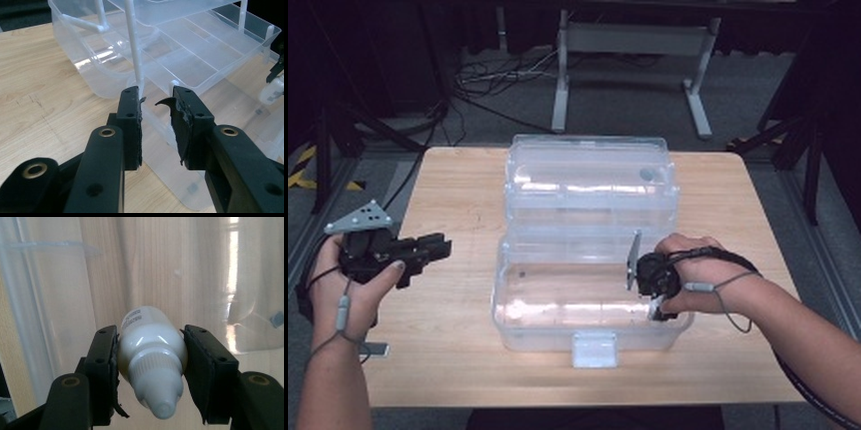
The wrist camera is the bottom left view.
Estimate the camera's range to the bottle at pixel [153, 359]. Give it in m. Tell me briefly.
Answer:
The bottle at pixel [153, 359] appears at a camera distance of 0.079 m.
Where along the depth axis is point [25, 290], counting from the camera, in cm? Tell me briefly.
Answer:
Point [25, 290] is at a depth of 17.3 cm.
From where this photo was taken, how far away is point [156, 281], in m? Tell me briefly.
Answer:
The range from the camera to point [156, 281] is 0.175 m.
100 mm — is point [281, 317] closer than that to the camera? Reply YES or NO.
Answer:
NO.
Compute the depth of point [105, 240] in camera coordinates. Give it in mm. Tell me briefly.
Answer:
In this image, the depth of point [105, 240] is roughly 165 mm.
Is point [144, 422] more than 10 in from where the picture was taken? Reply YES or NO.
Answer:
NO.
